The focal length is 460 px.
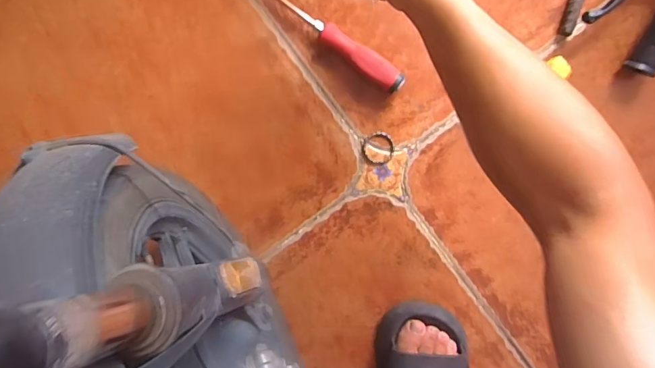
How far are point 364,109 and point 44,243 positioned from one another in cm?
40.0

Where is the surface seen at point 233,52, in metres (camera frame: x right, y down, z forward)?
(-0.115, -0.161, 0.554)

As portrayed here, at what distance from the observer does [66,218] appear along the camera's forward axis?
26.3 centimetres

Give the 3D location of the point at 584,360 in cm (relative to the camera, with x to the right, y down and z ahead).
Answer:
(13.5, 9.3, 24.2)

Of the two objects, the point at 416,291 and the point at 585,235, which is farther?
the point at 416,291

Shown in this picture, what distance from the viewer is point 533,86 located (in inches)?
12.25

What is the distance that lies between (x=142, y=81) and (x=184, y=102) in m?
0.056

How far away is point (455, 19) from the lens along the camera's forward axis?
336 millimetres

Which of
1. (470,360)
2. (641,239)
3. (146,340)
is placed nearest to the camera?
(146,340)

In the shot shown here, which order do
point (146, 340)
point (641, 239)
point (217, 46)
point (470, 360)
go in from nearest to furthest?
point (146, 340)
point (641, 239)
point (217, 46)
point (470, 360)

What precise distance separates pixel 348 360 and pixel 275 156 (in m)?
0.296

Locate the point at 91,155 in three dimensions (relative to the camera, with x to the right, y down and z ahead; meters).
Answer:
(-0.167, -0.020, 0.319)

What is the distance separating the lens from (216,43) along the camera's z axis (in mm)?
551

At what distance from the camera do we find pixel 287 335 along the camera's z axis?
1.768ft

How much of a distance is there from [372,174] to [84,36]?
0.391 m

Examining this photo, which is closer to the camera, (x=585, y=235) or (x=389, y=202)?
(x=585, y=235)

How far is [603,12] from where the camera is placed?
513 millimetres

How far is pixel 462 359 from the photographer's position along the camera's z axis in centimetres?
58.3

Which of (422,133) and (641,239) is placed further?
(422,133)

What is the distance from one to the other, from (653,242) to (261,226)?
41.5 centimetres

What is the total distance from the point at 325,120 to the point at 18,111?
0.382 metres

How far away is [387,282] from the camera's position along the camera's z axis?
0.600 meters

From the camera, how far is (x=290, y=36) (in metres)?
0.558
